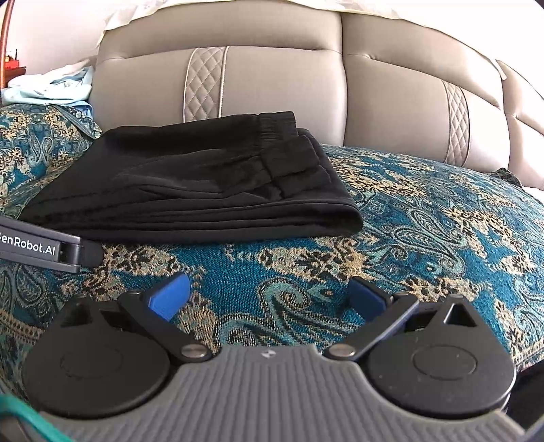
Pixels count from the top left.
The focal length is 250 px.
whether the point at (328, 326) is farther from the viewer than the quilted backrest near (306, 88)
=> no
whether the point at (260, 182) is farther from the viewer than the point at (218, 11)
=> no
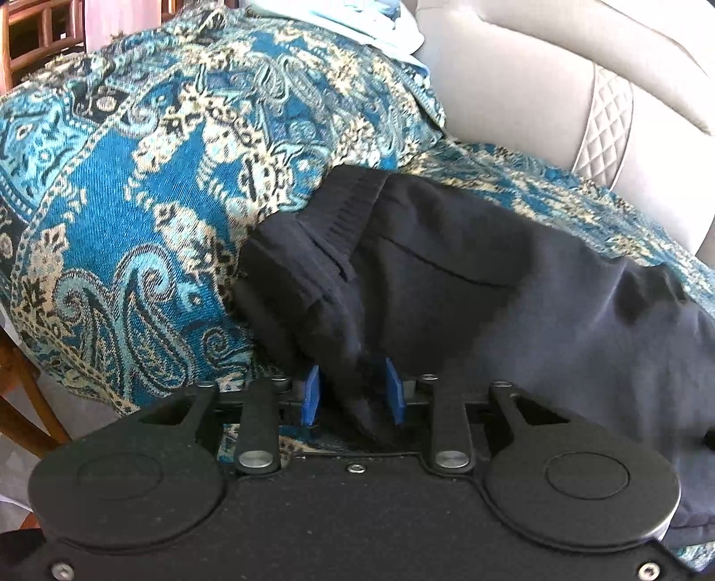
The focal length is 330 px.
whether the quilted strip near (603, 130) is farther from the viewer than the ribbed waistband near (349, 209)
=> yes
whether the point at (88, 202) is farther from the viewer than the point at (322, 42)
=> no
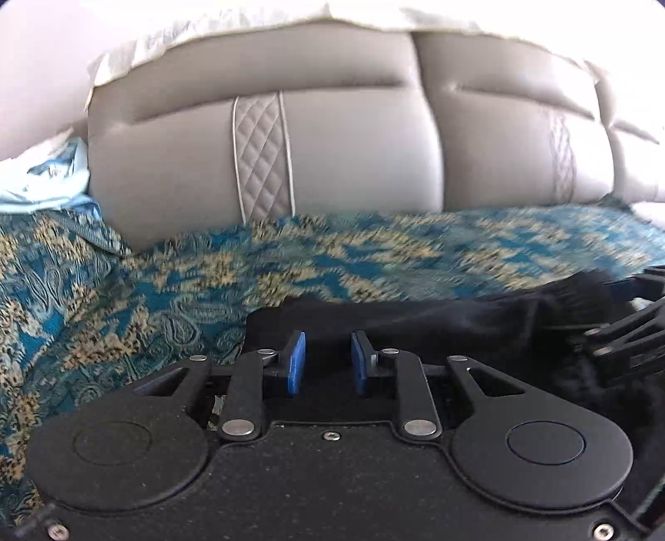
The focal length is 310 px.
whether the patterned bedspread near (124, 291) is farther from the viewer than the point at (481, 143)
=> no
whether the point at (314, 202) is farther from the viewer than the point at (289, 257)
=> yes
